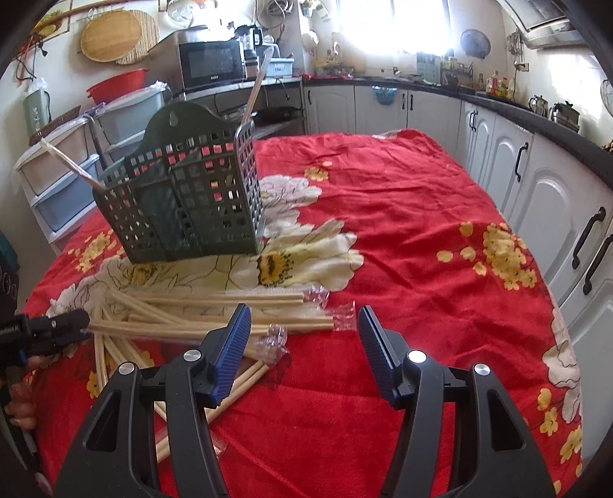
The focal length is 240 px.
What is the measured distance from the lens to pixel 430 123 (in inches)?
53.16

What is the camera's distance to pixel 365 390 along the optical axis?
12.4cm

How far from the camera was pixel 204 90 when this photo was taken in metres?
0.84

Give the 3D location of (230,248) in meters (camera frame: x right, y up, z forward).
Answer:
(-0.072, 0.004, 0.223)

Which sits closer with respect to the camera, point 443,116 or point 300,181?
point 300,181

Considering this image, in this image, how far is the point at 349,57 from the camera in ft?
5.21

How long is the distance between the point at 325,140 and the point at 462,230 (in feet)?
1.25

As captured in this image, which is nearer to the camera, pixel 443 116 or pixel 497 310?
pixel 497 310

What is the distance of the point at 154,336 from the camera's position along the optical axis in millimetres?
149

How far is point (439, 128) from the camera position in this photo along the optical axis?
134.4 cm

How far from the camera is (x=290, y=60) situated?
4.504 ft

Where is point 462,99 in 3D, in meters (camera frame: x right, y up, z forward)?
(1.076, 1.040, 1.075)

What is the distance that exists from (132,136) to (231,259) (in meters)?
0.89

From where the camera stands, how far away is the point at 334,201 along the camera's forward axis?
27.8cm

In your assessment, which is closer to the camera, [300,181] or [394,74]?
[300,181]

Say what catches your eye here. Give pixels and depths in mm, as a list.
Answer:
- green basket (184, 206): 189 mm

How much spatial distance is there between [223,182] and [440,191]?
27.2cm

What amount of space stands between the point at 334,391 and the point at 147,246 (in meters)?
0.23
